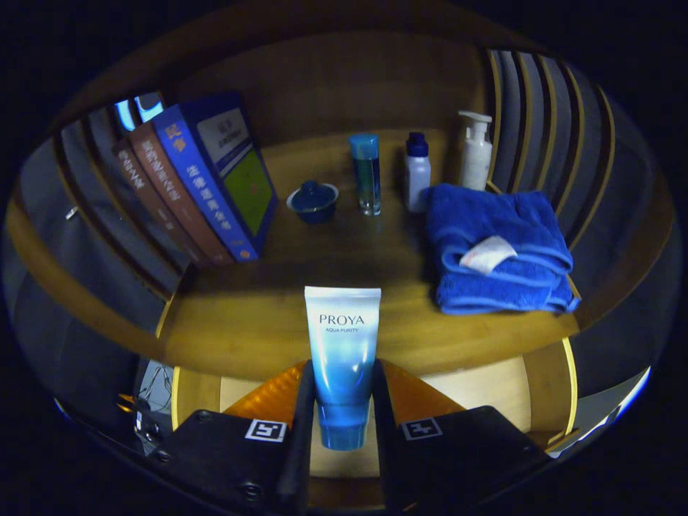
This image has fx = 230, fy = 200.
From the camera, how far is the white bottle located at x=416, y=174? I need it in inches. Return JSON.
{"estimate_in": 11.6}
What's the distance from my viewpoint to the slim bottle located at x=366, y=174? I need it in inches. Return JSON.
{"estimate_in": 11.9}
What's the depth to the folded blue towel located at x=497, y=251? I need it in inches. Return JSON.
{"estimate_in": 7.1}
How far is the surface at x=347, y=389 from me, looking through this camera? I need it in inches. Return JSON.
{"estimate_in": 4.6}
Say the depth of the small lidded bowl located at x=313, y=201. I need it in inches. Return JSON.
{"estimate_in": 12.7}
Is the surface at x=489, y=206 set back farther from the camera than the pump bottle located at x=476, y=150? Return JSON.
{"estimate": false}
